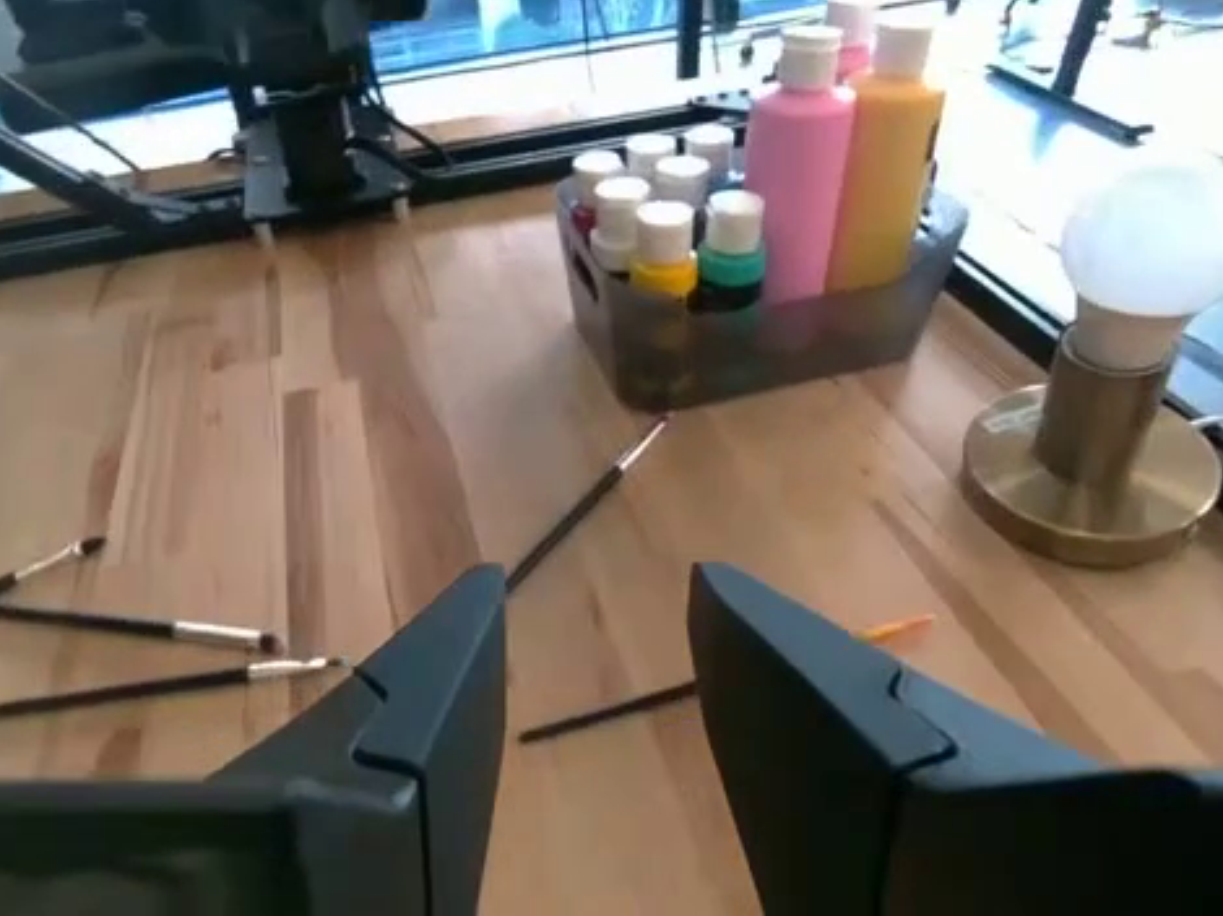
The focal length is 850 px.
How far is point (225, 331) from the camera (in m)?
0.547
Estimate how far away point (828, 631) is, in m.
0.084
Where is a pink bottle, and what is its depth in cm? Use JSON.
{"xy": [802, 113], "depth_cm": 39.3}
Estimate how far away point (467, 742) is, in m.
0.073
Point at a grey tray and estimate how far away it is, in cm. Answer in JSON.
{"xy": [680, 357], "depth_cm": 42.9}
